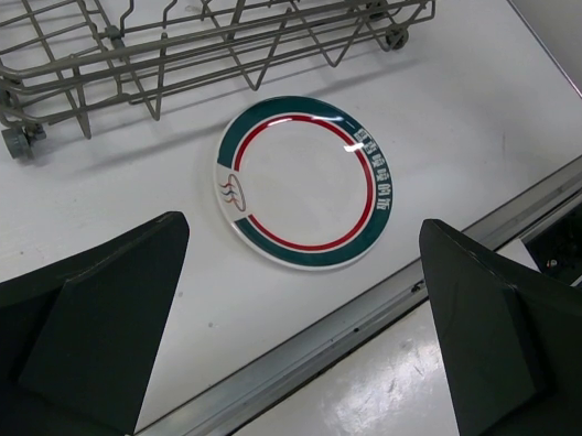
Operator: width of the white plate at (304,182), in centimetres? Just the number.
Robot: 19.6
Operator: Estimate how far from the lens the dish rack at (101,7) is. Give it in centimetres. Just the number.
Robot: 46.2
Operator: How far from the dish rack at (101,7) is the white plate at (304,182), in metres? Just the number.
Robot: 0.289
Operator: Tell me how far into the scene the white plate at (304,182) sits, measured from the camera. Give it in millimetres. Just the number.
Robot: 472
